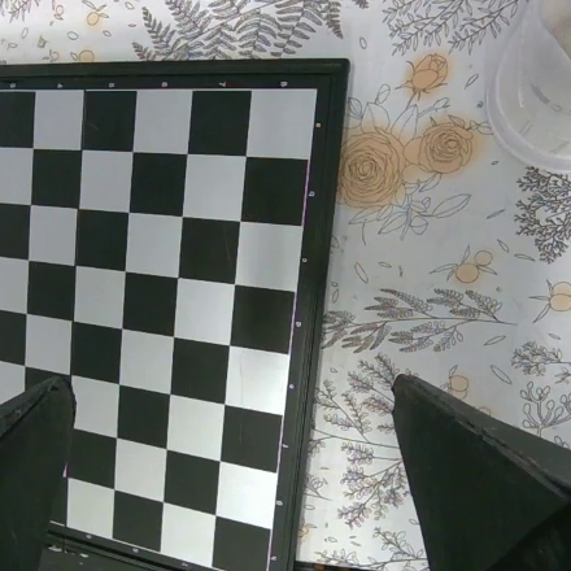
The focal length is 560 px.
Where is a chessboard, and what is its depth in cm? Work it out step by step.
Location: (113, 210)
Edge pixels: (76, 539), (122, 63)
Size in the image = sqrt((122 - 76)**2 + (539 - 63)**2) = 478 px
Real size ~ 30.7 cm
Distance = focal length * real size / size in the image = 560 * 30.7 / 478 = 36.0 cm
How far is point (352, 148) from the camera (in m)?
0.311
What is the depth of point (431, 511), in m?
0.122
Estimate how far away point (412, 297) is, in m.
0.309
